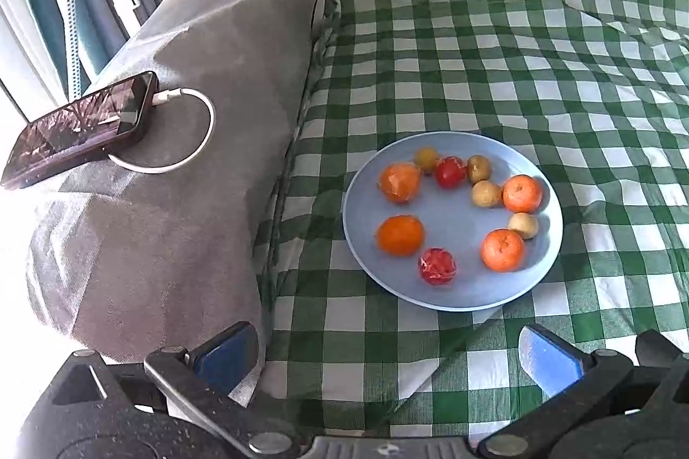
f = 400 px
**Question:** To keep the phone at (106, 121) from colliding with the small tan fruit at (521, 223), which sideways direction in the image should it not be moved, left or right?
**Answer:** right

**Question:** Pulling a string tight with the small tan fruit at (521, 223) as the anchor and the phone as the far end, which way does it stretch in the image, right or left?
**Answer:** left

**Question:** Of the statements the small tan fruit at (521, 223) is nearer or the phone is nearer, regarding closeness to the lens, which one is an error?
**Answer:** the small tan fruit is nearer

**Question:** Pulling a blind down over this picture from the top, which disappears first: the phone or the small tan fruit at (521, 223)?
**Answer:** the phone

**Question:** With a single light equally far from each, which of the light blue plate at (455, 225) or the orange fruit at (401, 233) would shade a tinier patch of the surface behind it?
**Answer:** the orange fruit

